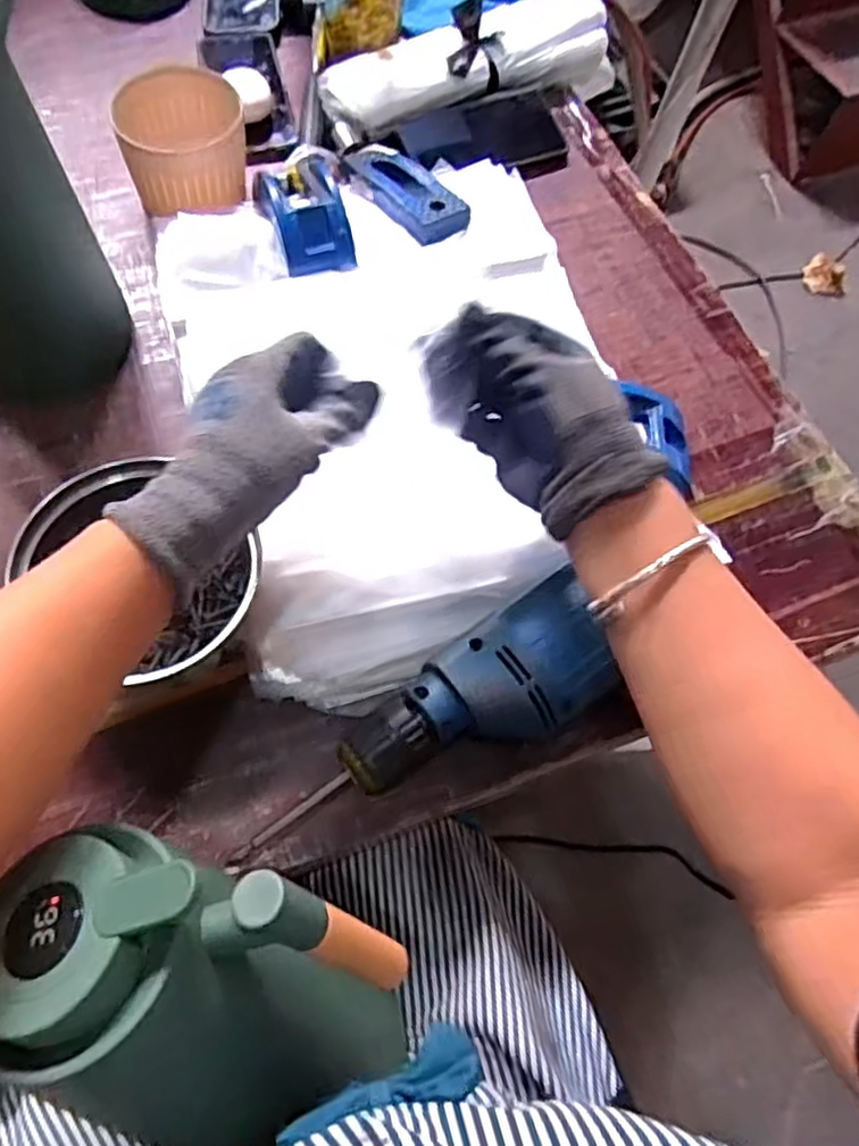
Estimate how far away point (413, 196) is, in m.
0.656
